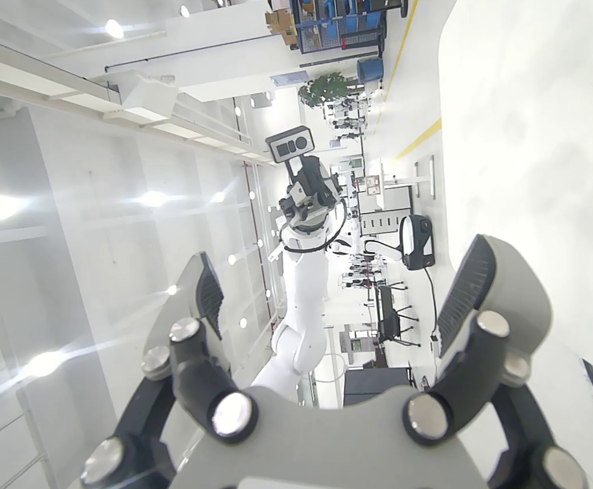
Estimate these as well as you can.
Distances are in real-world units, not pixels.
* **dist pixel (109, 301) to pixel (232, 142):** 13.2 feet
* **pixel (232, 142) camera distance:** 20.7 feet
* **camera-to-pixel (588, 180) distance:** 0.7 feet
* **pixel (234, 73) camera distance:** 14.1 feet
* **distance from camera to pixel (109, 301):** 14.2 feet
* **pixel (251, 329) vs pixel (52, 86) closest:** Pixel (52, 86)
